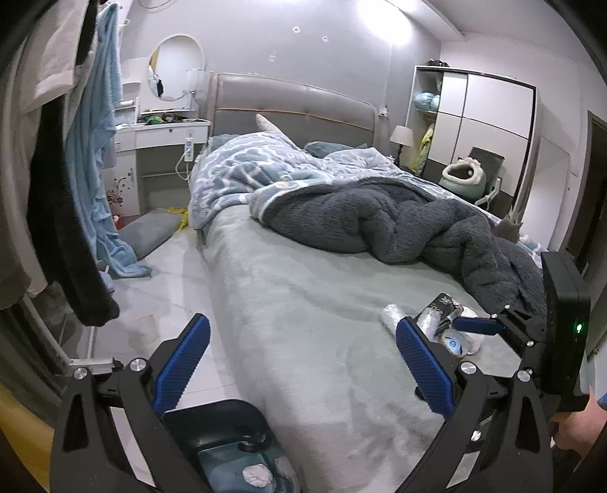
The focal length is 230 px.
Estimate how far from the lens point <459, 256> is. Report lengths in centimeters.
Roughly 42.7 centimeters from the viewpoint.
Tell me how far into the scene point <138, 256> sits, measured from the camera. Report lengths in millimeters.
About 1005 millimeters from the camera.
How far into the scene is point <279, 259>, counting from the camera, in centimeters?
It's roughly 44.3 centimeters from the lens.
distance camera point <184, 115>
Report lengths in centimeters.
That's 128.9 centimeters.
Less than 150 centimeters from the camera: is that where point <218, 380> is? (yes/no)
yes
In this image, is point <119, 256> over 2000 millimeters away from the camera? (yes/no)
no
